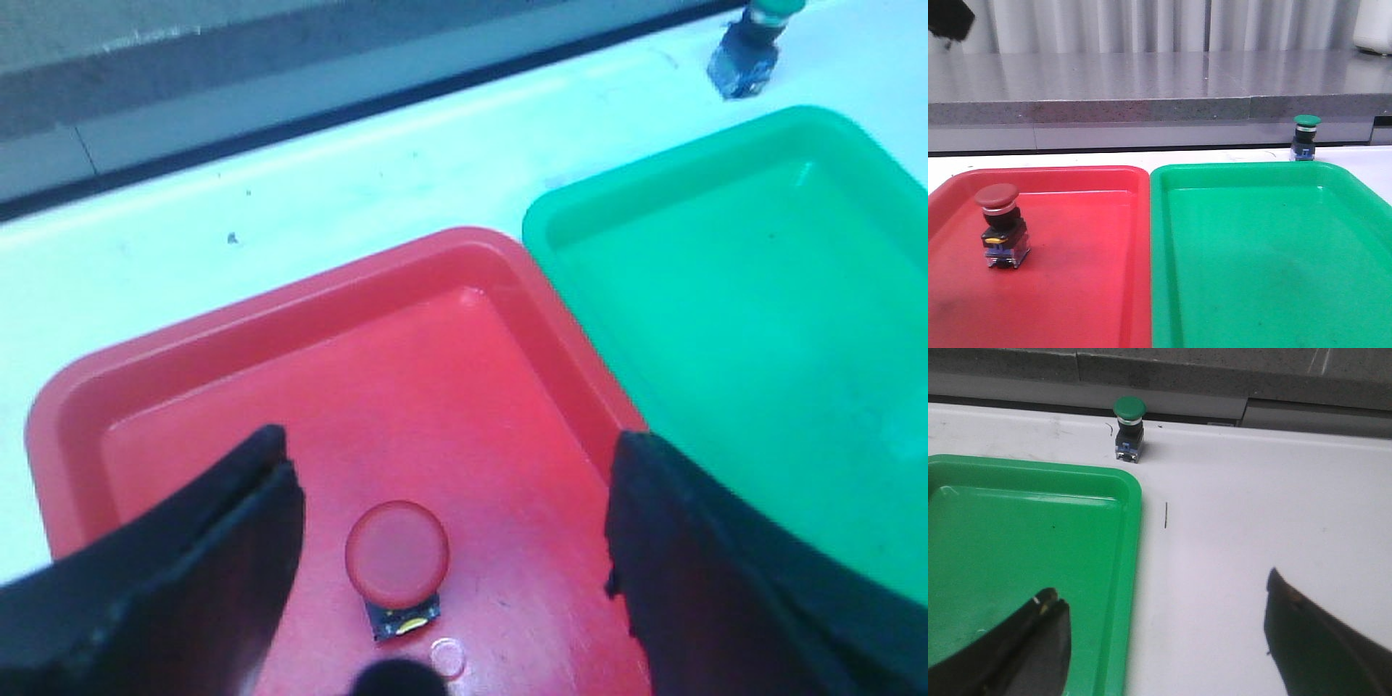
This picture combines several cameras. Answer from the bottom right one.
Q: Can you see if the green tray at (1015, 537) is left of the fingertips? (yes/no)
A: yes
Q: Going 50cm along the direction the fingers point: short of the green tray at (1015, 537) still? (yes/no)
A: no
